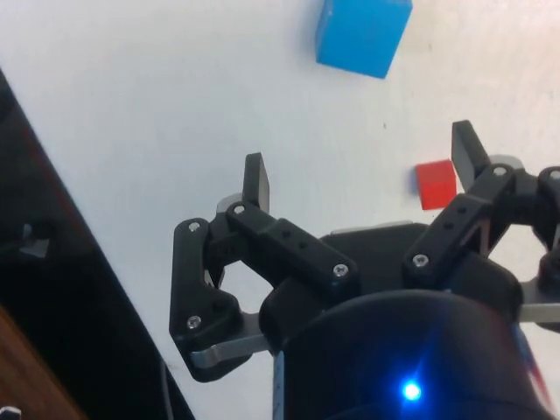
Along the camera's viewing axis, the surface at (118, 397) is 2195 mm out.
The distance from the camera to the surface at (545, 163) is 454 mm.
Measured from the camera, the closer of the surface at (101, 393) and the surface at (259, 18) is the surface at (259, 18).
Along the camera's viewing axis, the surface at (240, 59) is 408 mm out.
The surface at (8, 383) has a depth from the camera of 793 mm.
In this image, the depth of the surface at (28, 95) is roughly 437 mm.
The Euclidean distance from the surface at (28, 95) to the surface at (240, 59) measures 178 mm.
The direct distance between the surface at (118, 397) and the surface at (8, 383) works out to 1508 mm.
